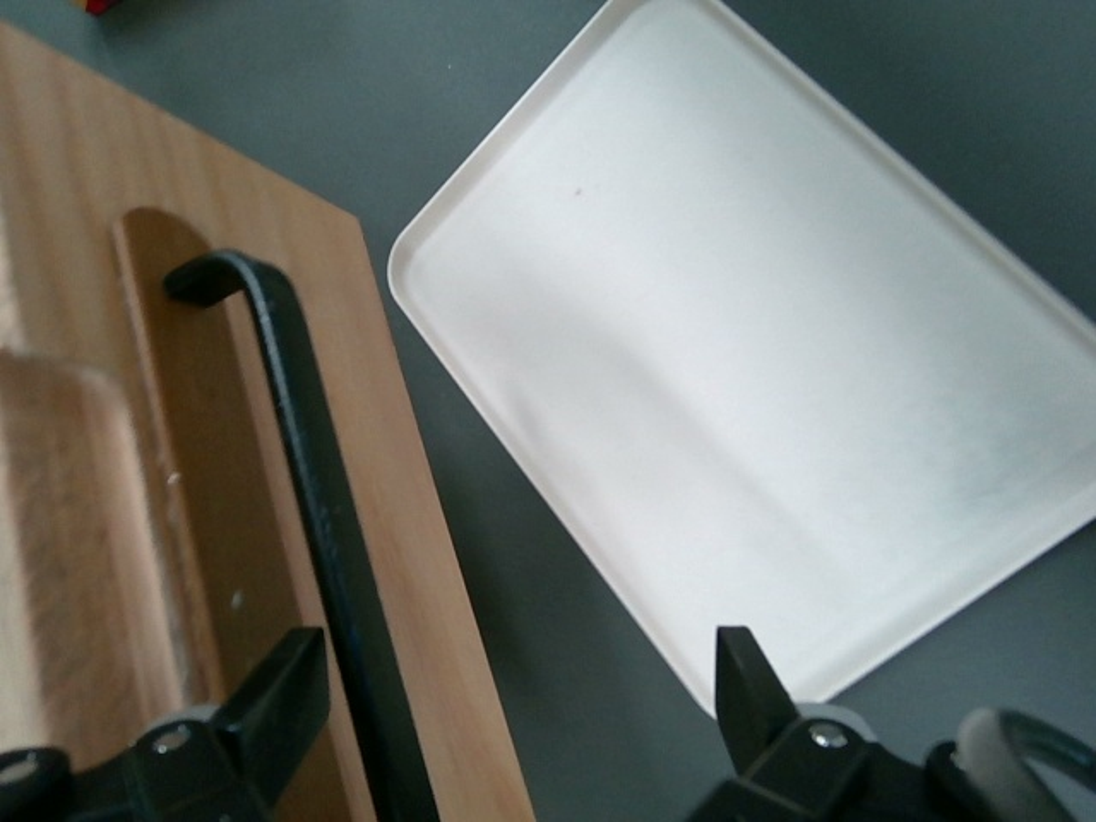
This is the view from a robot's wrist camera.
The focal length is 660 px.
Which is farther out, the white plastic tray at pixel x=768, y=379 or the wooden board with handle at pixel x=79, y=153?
the white plastic tray
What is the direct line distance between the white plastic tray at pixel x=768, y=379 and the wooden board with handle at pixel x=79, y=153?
315 mm
